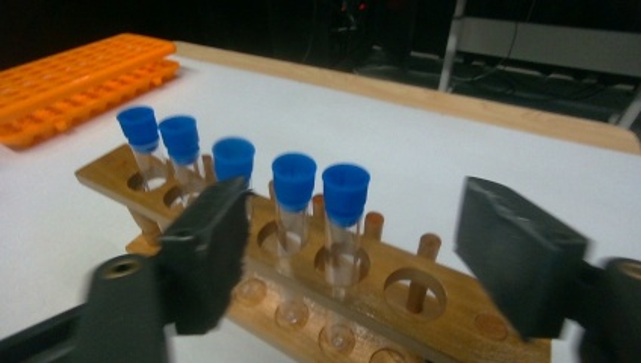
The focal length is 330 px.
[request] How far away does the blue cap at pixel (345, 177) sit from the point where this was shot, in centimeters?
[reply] 11.6 cm, roughly.
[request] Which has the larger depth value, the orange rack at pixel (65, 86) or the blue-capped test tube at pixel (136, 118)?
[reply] That would be the orange rack.
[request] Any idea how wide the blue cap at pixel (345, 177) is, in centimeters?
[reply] 1.4 cm wide.
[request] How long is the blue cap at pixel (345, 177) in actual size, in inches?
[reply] 0.9 in or so.
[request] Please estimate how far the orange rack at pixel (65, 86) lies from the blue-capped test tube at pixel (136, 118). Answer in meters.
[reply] It's about 0.313 m.
